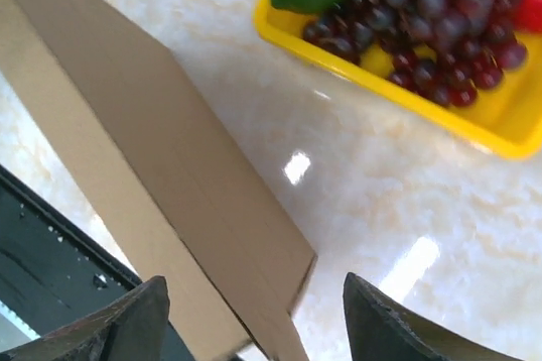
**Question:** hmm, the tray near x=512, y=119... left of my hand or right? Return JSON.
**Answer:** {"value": "right"}

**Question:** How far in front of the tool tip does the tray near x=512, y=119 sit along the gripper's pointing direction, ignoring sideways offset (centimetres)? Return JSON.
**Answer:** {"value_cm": 20}

